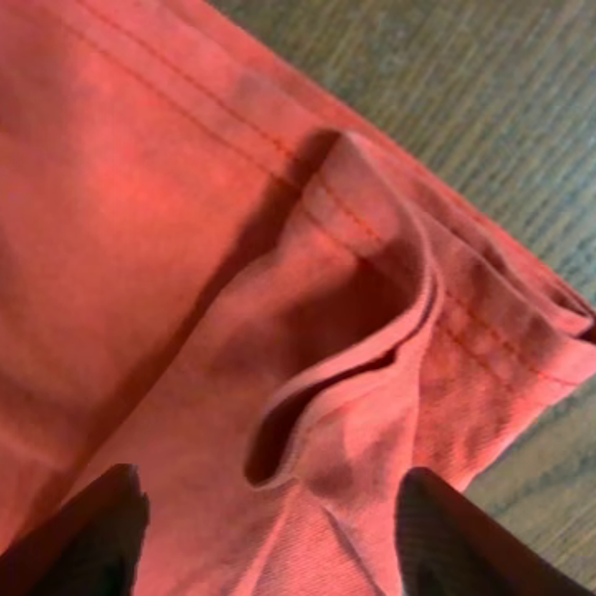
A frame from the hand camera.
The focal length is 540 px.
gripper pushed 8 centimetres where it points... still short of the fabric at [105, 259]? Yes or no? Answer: No
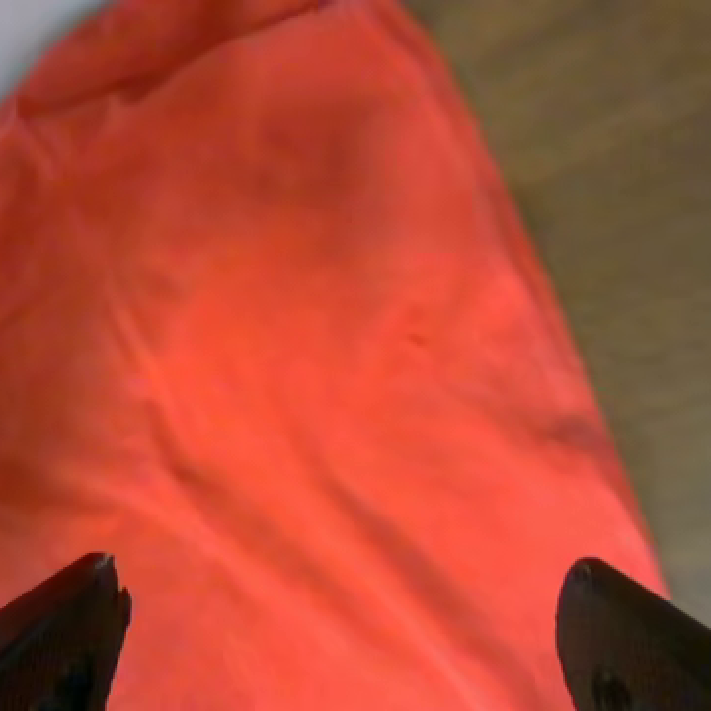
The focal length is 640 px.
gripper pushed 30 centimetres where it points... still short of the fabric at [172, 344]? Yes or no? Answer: No
